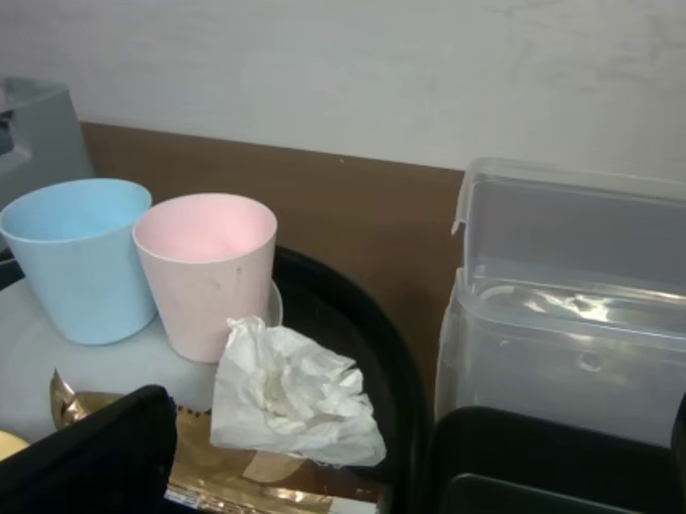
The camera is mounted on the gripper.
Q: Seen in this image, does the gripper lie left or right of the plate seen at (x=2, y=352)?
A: right
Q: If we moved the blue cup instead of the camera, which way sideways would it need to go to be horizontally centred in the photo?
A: right
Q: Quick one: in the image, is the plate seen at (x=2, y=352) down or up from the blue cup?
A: down
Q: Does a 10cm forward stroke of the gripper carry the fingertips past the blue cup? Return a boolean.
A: False
